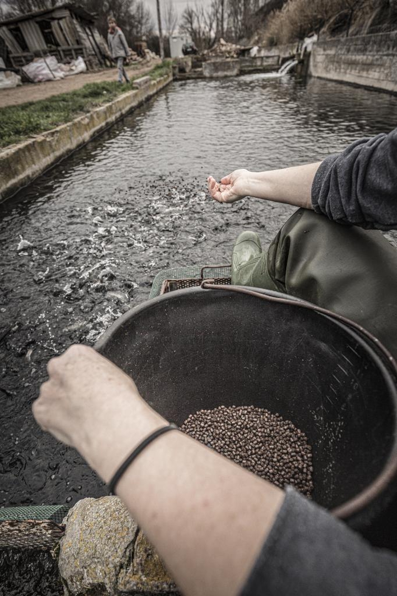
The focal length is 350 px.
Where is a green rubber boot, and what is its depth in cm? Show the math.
Position in the image: (245, 257)
Endpoints: (238, 285), (251, 232)
Size in the image = √((251 − 238)² + (285 − 232)²) = 55 px
True size ≈ 14.8 cm
Depth = focal length × true size ÷ size in the image = 350 × 14.8 ÷ 55 = 94.2 cm
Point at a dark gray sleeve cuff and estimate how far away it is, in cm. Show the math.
Position in the image: (321, 180)
Endpoints: (314, 210), (330, 155)
Size in the image = √((330 − 314)² + (210 − 155)²) = 57 px
True size ≈ 8.8 cm
Depth = focal length × true size ÷ size in the image = 350 × 8.8 ÷ 57 = 54.0 cm
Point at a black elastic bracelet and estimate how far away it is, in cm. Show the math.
Position in the image: (136, 454)
Endpoints: (108, 486), (171, 423)
Size in the image = √((171 − 108)² + (486 − 423)²) = 89 px
True size ≈ 6.9 cm
Depth = focal length × true size ÷ size in the image = 350 × 6.9 ÷ 89 = 27.1 cm
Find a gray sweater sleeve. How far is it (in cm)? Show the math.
Position in the image: (361, 184)
Endpoints: (334, 220), (396, 128)
Size in the image = √((396 − 334)² + (220 − 128)²) = 111 px
True size ≈ 15.3 cm
Depth = focal length × true size ÷ size in the image = 350 × 15.3 ÷ 111 = 48.2 cm
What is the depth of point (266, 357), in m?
0.596
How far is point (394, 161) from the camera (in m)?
0.440
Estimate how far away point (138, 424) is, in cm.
28.6
